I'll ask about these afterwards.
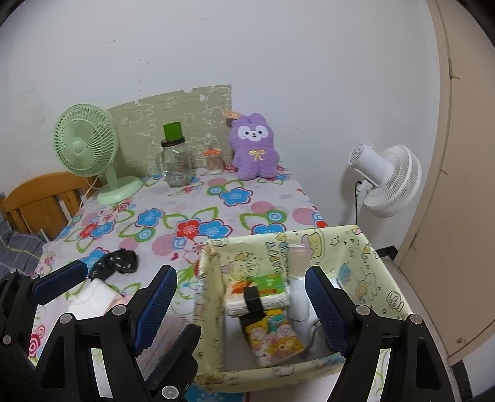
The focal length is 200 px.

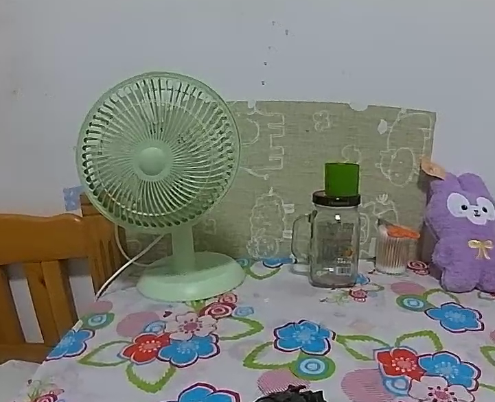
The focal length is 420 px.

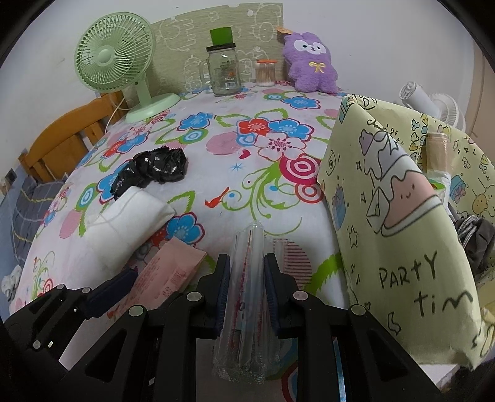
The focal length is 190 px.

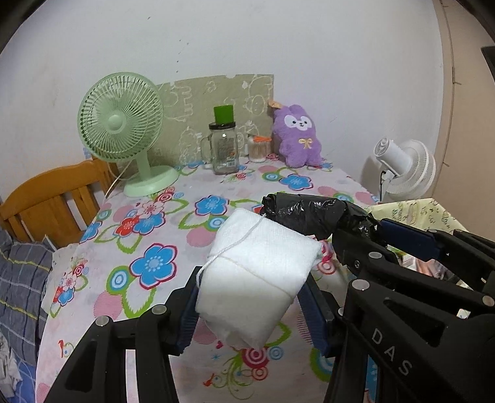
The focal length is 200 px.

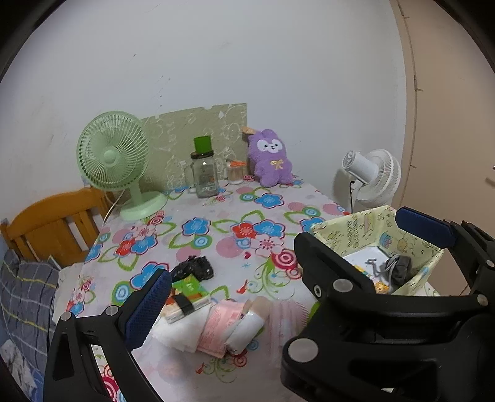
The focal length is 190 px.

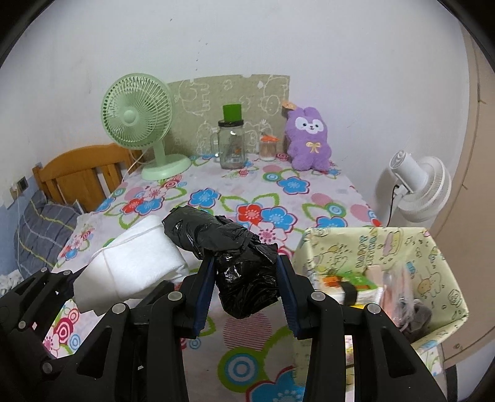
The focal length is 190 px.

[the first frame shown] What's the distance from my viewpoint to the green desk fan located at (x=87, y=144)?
approximately 391 mm

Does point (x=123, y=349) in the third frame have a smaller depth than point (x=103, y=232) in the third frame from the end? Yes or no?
yes

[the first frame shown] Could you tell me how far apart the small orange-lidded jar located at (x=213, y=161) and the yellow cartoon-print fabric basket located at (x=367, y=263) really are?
approximately 526 mm

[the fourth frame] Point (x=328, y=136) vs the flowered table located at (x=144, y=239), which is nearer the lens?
the flowered table located at (x=144, y=239)

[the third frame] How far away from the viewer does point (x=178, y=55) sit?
approximately 408 mm

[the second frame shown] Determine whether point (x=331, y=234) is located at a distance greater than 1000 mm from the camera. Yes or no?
no

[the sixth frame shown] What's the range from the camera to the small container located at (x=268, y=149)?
approximately 567 mm

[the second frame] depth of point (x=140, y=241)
approximately 791 mm

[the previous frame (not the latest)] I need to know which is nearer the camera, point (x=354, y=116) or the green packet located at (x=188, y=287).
the green packet located at (x=188, y=287)

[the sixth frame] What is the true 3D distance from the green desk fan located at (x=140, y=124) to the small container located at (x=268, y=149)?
approximately 380 mm

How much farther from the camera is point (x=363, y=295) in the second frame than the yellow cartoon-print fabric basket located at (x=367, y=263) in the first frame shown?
395 mm

